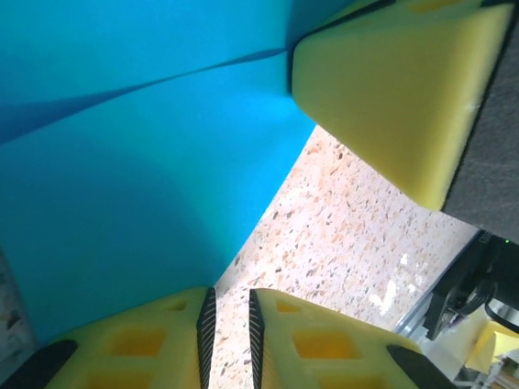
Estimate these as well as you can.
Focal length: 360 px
Question: I want to know how far the thin cyan-blue paper at (125, 205) is from the camera.
Answer: I'd estimate 6.6 cm.

Question: how long the thin cyan-blue paper at (125, 205) in real life
Answer: close to 7.1 cm

